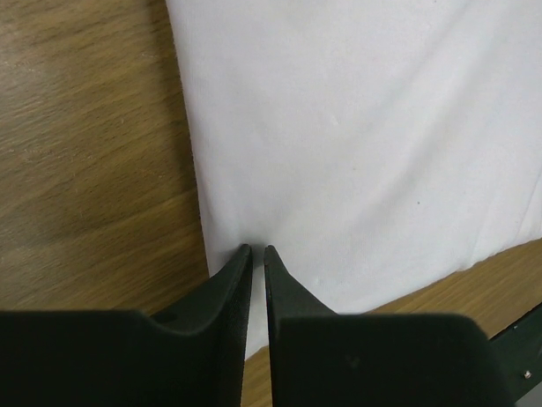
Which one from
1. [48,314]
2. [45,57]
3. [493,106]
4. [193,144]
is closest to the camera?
[48,314]

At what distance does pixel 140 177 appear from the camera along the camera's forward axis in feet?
0.409

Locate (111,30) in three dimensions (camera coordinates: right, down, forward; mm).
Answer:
(-49, -53, 106)

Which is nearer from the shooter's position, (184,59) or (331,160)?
(184,59)

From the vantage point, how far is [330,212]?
150 mm

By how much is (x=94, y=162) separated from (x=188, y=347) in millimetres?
91

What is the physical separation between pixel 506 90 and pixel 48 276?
216 mm

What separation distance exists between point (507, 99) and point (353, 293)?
12.3 cm

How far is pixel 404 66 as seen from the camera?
138 millimetres

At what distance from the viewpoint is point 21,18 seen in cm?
9.6

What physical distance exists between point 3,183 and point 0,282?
0.036 metres

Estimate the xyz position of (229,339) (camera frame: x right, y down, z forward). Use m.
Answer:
(-0.011, 0.036, 0.089)

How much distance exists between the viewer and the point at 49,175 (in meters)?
0.112

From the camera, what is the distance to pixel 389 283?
0.179m

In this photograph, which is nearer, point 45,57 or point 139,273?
point 45,57

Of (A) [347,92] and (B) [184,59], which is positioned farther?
(A) [347,92]

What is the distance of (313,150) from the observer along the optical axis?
0.136m

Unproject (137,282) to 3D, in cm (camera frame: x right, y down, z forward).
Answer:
(-5.4, 3.2, 13.9)

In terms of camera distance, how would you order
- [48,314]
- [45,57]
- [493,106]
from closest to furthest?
[48,314], [45,57], [493,106]

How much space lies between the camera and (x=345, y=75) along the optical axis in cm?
13.0

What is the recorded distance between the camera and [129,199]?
0.126 meters

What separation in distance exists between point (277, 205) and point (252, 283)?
0.037 meters

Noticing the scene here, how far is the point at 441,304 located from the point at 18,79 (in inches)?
10.22
